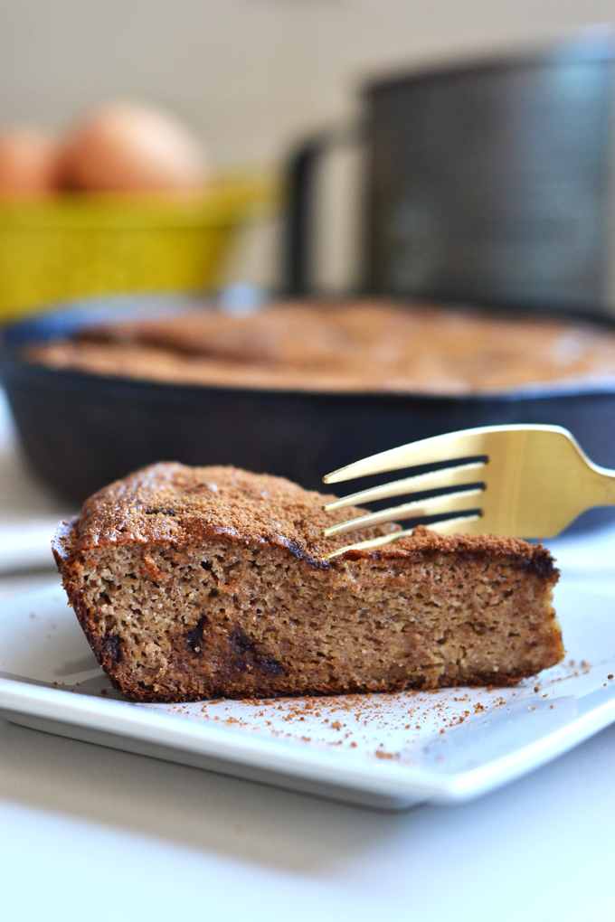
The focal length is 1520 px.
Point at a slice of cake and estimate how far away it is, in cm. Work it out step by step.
Position in the image: (283, 596)
Opposite edges: (58, 566), (556, 625)
Span in the image = √((556 − 58)² + (625 − 566)²) = 501 px
True span ≈ 9.8 cm
Depth = focal length × true span / span in the image = 1520 × 9.8 / 501 = 29.7 cm
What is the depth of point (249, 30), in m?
0.81
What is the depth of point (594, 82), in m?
0.54
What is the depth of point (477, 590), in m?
0.30
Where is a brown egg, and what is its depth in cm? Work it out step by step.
Position in the image: (133, 152)
Opposite edges: (62, 150), (204, 155)
Span in the image = √((204 − 62)² + (155 − 150)²) = 142 px
True span ≈ 5.6 cm
Depth = focal length × true span / span in the image = 1520 × 5.6 / 142 = 59.9 cm
